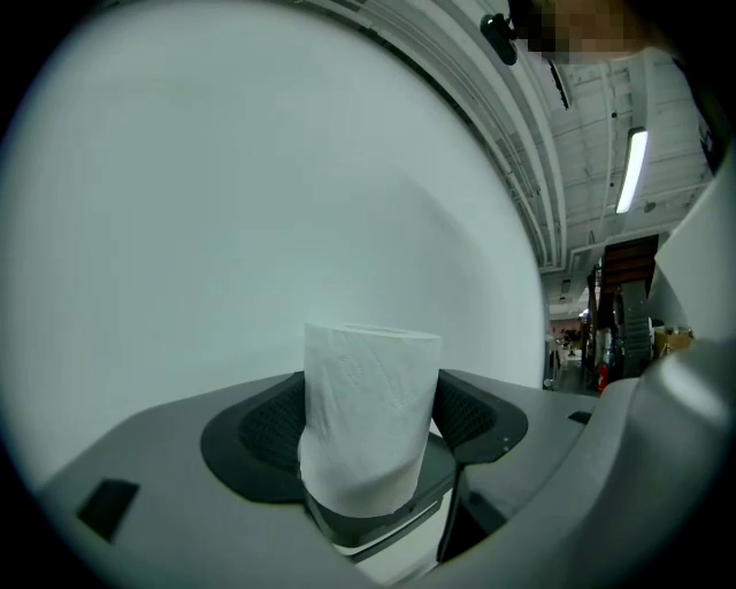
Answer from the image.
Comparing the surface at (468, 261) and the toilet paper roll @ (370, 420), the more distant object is the surface at (468, 261).
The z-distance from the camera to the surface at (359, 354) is 7 centimetres.
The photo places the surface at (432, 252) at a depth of 28 centimetres.
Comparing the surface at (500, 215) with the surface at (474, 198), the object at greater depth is the surface at (500, 215).
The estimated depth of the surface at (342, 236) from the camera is 18 centimetres.
